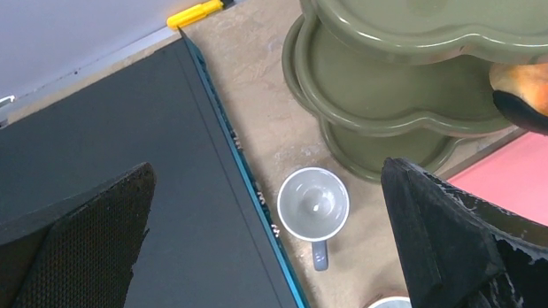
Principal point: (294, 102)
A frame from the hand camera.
[request] Vector, fingertips to the bun-like sweet, camera axes x forward, y left, z up, inches.
[reply] 3.8, -6.5, 1.5
